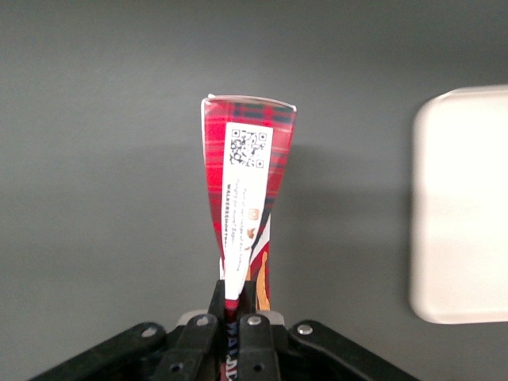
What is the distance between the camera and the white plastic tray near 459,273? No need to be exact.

0.36 m

